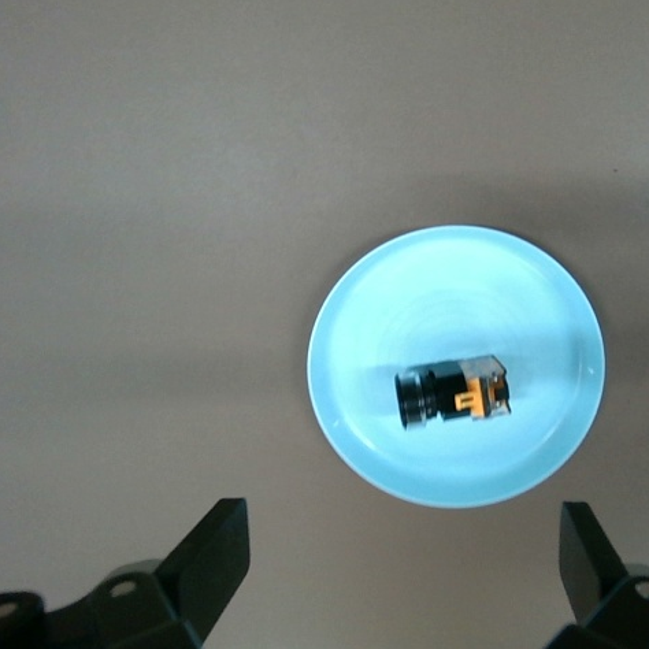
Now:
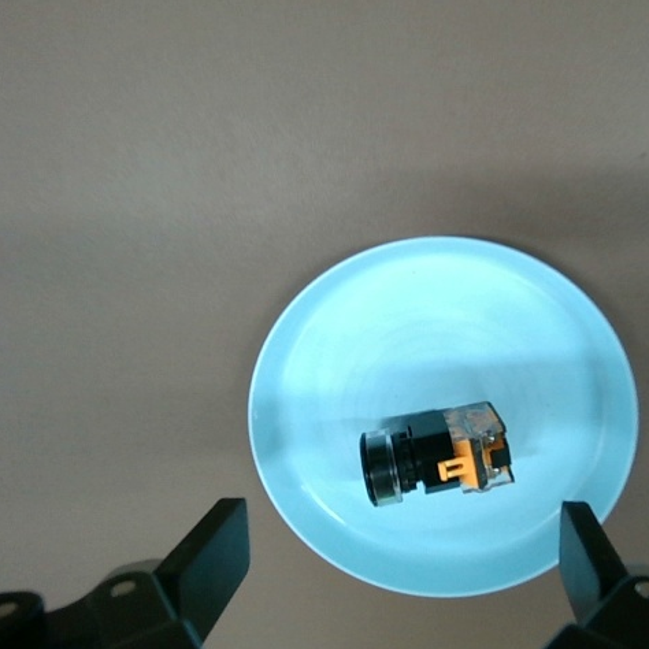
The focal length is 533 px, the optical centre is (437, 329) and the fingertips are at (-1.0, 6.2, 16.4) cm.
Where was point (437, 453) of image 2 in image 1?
[454, 388]
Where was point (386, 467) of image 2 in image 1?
[416, 398]
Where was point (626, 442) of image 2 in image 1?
[595, 391]
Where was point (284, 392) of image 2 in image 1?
[333, 344]
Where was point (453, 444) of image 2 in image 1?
[467, 382]
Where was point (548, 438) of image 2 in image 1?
[536, 385]
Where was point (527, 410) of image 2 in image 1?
[521, 361]
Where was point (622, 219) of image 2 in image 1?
[598, 218]
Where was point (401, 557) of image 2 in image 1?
[420, 475]
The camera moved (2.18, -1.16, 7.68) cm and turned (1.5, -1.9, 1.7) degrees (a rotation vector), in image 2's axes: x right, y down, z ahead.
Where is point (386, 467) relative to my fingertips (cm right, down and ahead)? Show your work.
Match in image 1: (416, 398)
Lens distortion: small
With the camera's turn undone = (416, 398) rotated by (-1.5, 1.9, -1.7) degrees = (436, 413)
Shift in y = 413 − 467 = -54 px
Pixels from centre = 413 − 329 = 84 px
Depth = (focal length × move down − pixels from centre × move ahead) ÷ shift = (533 × (-1.16) − 84 × 7.68) ÷ (-54) = (-618.28 − 645.12) ÷ (-54) = -1263.4 ÷ (-54) = 23.4 cm
Right of the camera = (x − centre x) × depth ÷ focal length = (386 − 437) × 23.4 ÷ 533 = -2.2 cm
Down from the camera = (y − centre y) × depth ÷ focal length = (467 − 329) × 23.4 ÷ 533 = 6.1 cm
From the fingertips = (right, down, depth) − fingertips = (-2.2, 6.1, 23.4) − (-1.0, 6.2, 16.4) = (-1.2, -0.1, 7.0) cm
If I closed now, would that point be between the fingertips? no
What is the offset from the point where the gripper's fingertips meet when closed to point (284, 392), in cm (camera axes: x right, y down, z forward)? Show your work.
Match in image 1: (333, 344)
Lens distortion: small
With the camera's turn undone = (333, 344) rotated by (-1.5, 1.9, -1.7) degrees = (352, 361)
Shift in x = 352 − 284 = 68 px
Pixels from centre = 352 − 437 = -85 px
Depth = (focal length × move right − pixels from centre × move ahead) ÷ shift = (533 × 2.18 − (-85) × 7.68) ÷ 68 = (1161.94 − (-652.8)) ÷ 68 = 1814.74 ÷ 68 = 26.7 cm
Right of the camera = (x − centre x) × depth ÷ focal length = (284 − 437) × 26.7 ÷ 533 = -7.7 cm
Down from the camera = (y − centre y) × depth ÷ focal length = (392 − 329) × 26.7 ÷ 533 = 3.2 cm
From the fingertips = (right, down, depth) − fingertips = (-7.7, 3.2, 26.7) − (-1.0, 6.2, 16.4) = (-6.7, -3.0, 10.3) cm
If I closed now, would that point be between the fingertips? no
